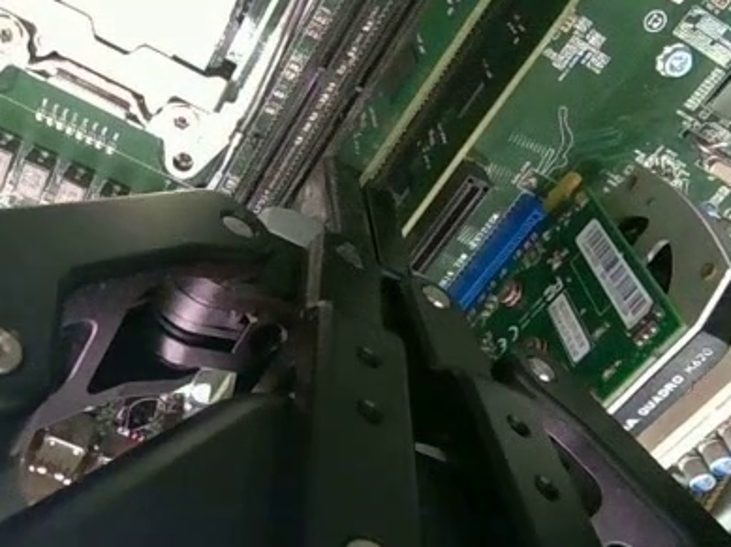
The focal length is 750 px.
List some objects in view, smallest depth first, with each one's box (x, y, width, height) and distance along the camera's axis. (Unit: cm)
1. blue expansion slot: [447, 194, 100, 116]; 19.4 cm
2. cylindrical capacitor: [677, 455, 39, 39]; 24.2 cm

